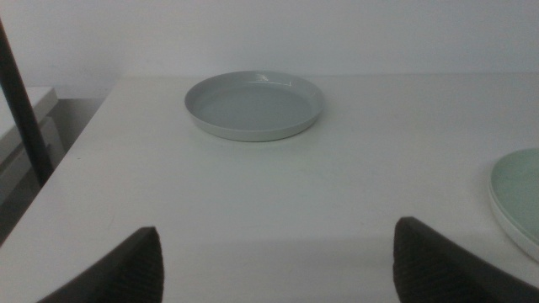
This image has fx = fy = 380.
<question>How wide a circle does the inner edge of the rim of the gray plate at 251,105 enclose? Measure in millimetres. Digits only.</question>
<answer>177</answer>
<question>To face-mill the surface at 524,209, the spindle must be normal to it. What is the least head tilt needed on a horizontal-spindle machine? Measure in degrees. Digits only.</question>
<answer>90</answer>
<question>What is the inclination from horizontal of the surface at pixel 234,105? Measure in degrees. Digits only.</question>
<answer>0</answer>
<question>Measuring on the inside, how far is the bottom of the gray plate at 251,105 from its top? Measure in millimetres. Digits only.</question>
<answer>17</answer>
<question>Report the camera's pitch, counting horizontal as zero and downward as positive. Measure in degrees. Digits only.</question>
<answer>32</answer>
